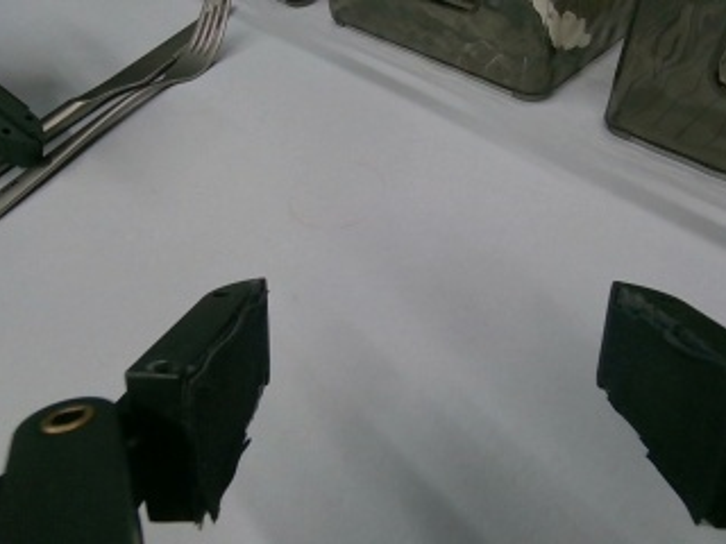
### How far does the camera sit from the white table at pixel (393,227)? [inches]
7.2

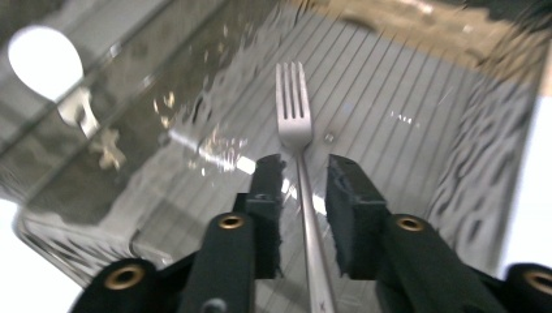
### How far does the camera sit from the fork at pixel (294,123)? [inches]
7.7

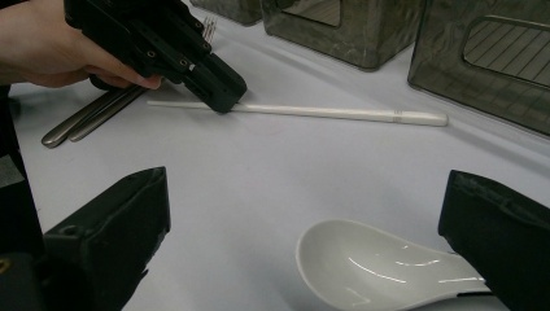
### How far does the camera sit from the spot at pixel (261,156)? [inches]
7.8

